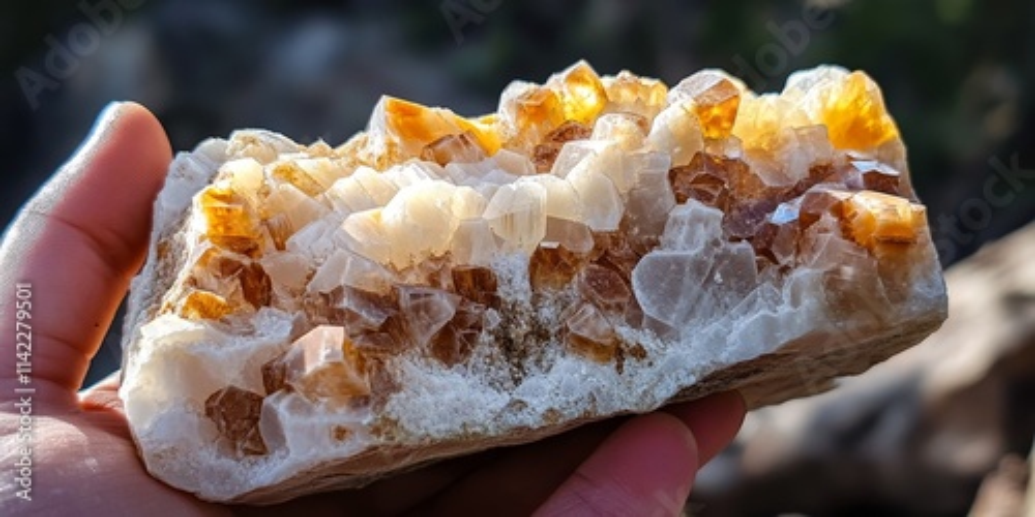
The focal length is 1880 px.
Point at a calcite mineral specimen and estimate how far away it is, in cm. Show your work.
Pixel: (518, 274)
Endpoints: (127, 348), (915, 199)
Span in the image = sqrt((915 - 127)^2 + (348 - 199)^2) = 802 px
Physical span: about 14.0 cm
Depth = focal length * physical span / span in the image = 1880 * 14.0 / 802 = 32.8 cm
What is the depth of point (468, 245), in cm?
32.8
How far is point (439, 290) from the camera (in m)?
0.32
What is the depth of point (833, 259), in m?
0.33
